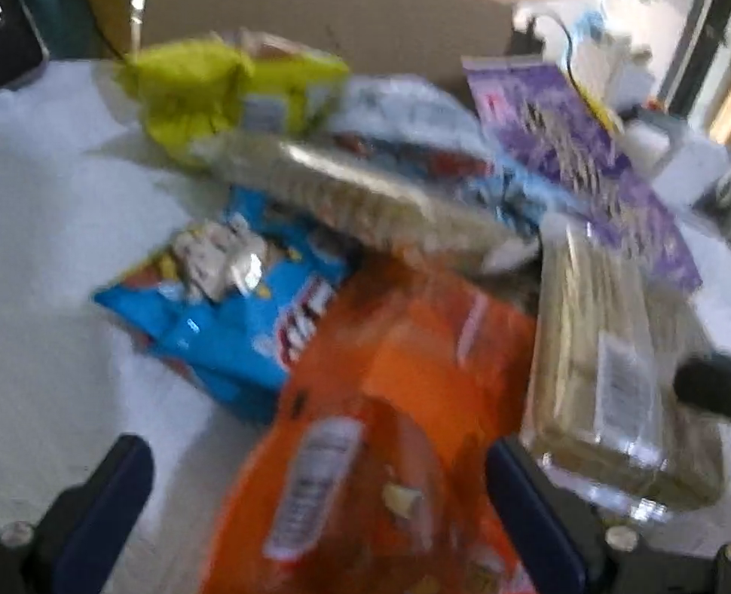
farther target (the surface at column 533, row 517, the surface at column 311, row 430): The surface at column 311, row 430
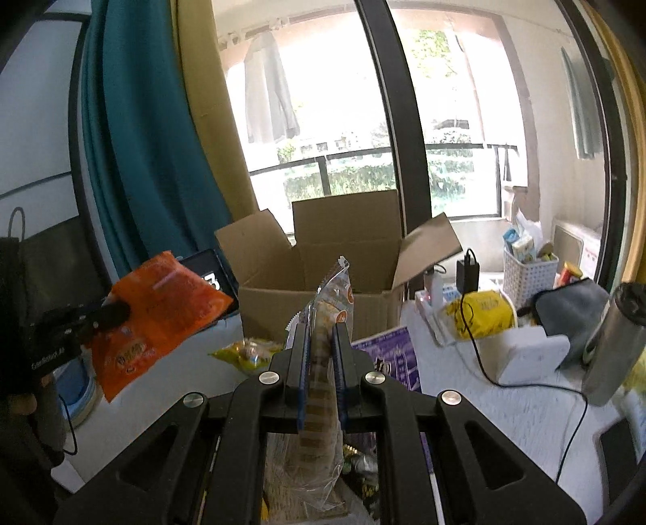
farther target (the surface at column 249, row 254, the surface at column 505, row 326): The surface at column 249, row 254
